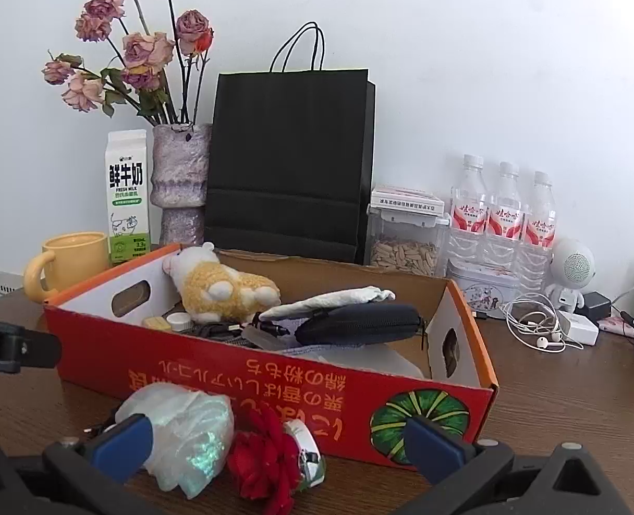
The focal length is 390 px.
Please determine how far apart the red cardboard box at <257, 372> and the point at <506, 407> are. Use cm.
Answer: 22.8 centimeters
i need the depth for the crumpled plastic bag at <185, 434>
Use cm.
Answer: 16.5 centimeters
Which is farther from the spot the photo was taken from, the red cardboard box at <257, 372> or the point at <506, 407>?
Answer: The point at <506, 407>
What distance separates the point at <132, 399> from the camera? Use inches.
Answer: 7.2 inches
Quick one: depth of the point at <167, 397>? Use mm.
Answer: 183 millimeters
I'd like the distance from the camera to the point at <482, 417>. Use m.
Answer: 0.196 meters
